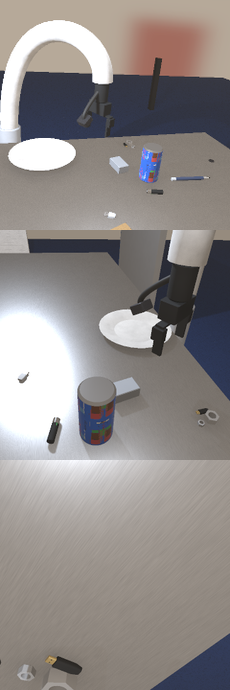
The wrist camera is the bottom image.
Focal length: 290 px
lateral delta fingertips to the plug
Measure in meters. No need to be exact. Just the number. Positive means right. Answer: -0.05
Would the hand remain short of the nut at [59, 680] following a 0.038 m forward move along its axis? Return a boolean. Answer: true
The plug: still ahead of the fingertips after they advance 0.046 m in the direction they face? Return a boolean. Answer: true
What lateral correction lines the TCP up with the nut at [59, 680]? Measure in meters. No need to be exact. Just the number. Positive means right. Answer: -0.05
